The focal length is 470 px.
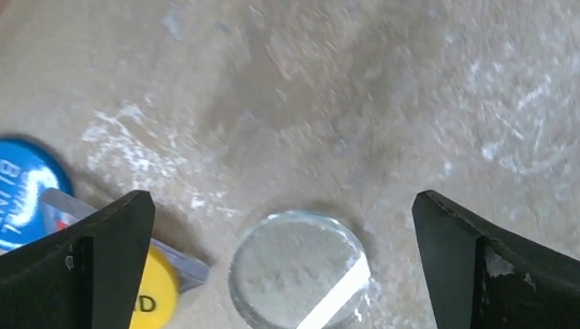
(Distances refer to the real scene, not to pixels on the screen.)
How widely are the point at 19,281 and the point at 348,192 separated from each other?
0.12 meters

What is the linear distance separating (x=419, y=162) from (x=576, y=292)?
10.6 centimetres

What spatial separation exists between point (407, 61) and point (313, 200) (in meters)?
0.06

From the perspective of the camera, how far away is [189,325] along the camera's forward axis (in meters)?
0.21

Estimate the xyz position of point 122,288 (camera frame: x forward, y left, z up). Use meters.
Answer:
(0.123, 0.044, -0.033)

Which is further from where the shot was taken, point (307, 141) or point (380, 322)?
point (380, 322)

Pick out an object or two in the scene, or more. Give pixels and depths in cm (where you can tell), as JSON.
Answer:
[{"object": "clear round disc", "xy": [298, 272]}, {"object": "yellow button", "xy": [146, 294]}, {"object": "blue button", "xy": [4, 189], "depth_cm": 18.9}]

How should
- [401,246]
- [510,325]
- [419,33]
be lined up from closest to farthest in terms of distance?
[510,325] < [419,33] < [401,246]

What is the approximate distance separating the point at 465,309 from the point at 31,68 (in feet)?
0.56

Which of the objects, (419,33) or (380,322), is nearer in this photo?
(419,33)

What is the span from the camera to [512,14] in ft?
0.51

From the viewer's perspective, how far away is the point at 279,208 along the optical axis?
18.6 cm

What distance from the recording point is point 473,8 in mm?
155

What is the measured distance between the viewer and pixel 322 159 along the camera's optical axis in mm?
178

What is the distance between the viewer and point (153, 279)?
0.595 feet

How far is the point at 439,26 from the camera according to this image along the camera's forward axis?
0.16 meters

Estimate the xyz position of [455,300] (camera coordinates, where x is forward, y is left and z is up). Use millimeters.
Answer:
(116, -41, -33)

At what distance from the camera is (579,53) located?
0.514 ft
